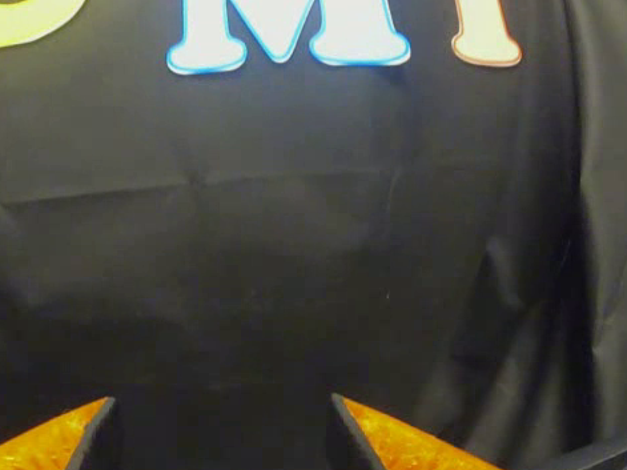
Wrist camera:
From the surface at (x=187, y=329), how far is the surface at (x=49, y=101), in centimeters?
46 cm
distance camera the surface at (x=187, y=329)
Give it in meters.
0.67 m
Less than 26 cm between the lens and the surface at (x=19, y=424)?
no
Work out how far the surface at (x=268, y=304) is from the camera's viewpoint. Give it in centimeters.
69 cm
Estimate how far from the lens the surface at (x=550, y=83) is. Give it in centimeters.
70 cm
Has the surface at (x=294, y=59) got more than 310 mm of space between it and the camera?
yes
